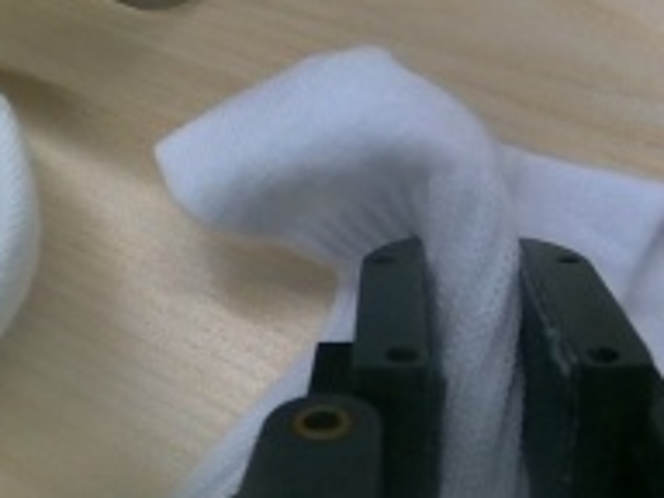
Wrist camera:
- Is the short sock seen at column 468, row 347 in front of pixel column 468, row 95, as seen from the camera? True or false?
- True.
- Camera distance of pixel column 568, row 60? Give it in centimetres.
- Estimated at 13.9 centimetres.
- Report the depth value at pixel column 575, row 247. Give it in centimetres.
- Depth: 10.0 centimetres.
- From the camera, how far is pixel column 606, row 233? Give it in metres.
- That's 0.101 metres.
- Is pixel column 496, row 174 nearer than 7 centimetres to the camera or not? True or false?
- False.
